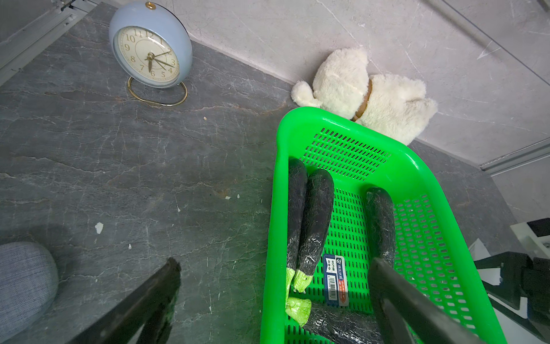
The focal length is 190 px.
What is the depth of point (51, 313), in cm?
15.4
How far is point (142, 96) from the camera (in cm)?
27.2
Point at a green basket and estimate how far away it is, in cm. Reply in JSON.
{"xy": [365, 159], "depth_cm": 30.9}
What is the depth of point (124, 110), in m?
0.253
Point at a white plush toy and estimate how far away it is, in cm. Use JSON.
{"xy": [394, 109], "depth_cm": 36.7}
